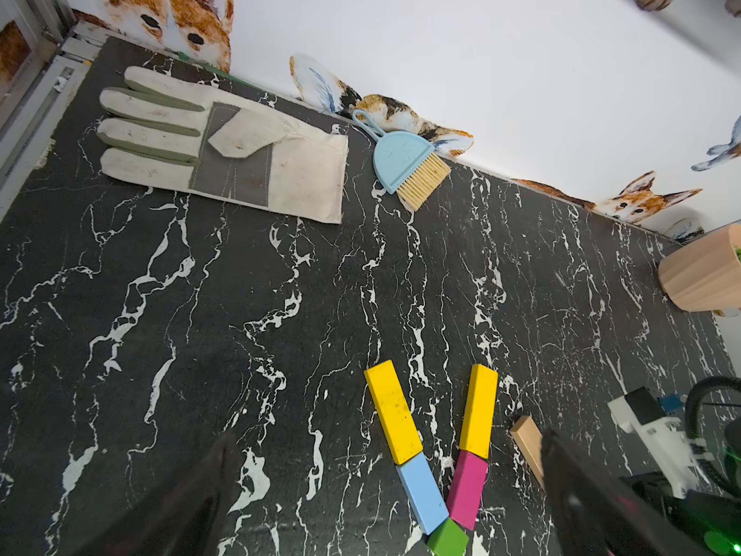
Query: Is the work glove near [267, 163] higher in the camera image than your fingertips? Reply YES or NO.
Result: YES
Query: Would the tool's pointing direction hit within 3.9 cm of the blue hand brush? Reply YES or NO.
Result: YES
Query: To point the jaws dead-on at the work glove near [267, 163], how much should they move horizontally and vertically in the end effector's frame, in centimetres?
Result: 14.6 cm left, 2.9 cm up
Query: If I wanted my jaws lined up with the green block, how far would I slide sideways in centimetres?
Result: 5.4 cm right
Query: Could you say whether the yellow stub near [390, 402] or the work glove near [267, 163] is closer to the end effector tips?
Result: The yellow stub
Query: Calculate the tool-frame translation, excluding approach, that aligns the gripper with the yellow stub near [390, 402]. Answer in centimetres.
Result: 0.1 cm left, 16.6 cm down
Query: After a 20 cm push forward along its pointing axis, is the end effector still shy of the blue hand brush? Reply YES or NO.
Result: YES
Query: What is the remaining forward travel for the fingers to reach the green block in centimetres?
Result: About 9.1 cm
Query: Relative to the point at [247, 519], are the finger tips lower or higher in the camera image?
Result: Higher
